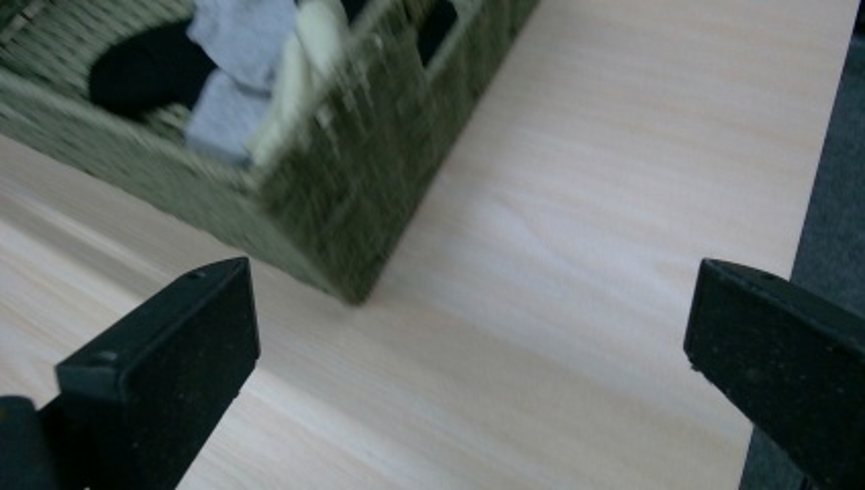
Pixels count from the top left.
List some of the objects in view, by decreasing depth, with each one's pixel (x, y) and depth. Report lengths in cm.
black sock: [158, 66], 30.1 cm
gray sock: [245, 39], 28.0 cm
gray sock: [227, 113], 26.0 cm
green woven basket: [331, 211], 16.9 cm

